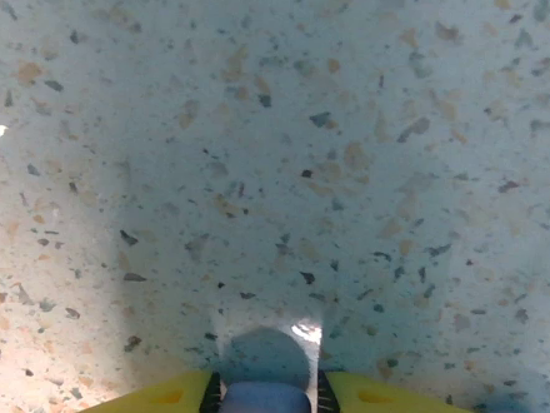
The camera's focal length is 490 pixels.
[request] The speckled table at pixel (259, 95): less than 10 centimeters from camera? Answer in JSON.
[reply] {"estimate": true}
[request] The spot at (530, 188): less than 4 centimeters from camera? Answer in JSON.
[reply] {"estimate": false}
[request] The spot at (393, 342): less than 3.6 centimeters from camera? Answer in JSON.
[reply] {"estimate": false}
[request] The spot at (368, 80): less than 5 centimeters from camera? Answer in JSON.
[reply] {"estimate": false}
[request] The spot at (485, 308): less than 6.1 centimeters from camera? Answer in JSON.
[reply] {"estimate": false}
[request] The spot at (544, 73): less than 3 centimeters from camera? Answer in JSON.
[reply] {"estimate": false}
